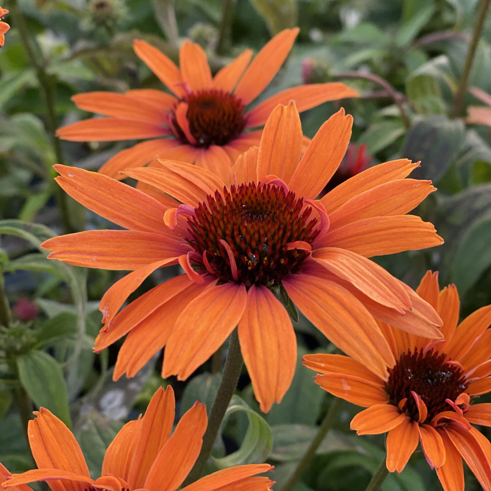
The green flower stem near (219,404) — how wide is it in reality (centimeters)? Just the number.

0.4

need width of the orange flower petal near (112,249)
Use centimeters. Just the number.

1.1

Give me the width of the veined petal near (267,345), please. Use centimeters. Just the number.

1.4

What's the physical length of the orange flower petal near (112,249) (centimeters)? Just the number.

4.0

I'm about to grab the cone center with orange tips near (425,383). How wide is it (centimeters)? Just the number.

2.5

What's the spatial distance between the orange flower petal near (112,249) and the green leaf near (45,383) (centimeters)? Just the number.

6.9

